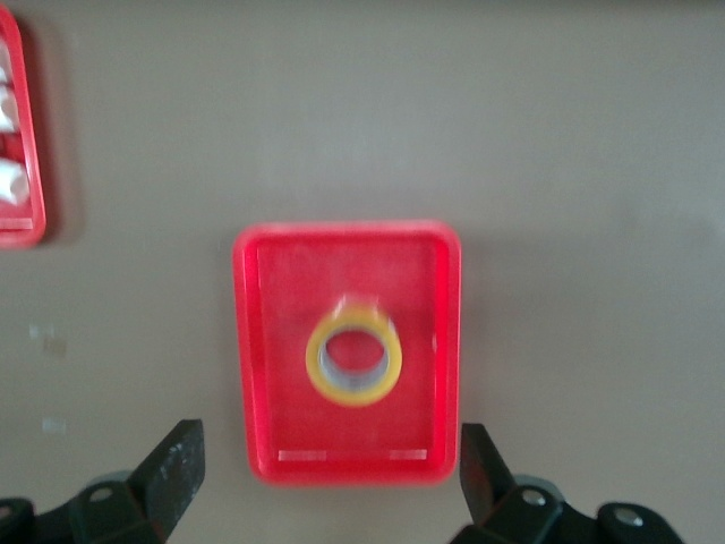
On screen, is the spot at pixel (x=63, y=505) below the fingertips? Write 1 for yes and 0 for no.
1

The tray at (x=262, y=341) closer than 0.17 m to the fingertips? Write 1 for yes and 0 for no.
0

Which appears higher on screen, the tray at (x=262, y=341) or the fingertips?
the tray at (x=262, y=341)

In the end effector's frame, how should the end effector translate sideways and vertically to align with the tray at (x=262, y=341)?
left by 0.116 m; down by 0.071 m

